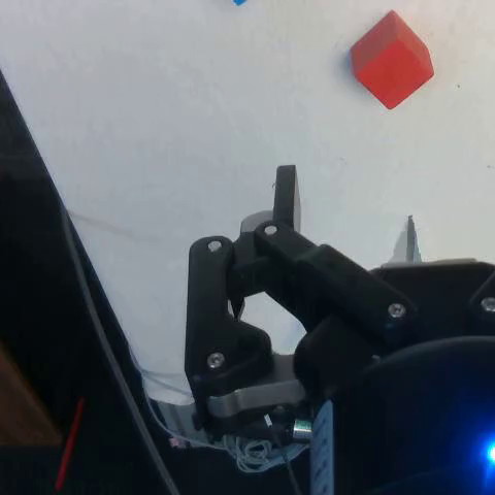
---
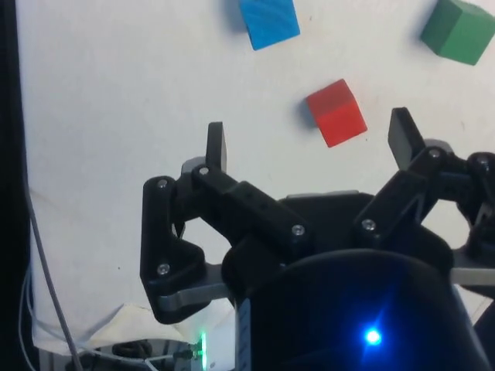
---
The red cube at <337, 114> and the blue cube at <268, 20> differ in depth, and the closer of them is the blue cube.
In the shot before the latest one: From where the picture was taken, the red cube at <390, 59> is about 514 mm away.
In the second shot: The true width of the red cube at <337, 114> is 51 mm.
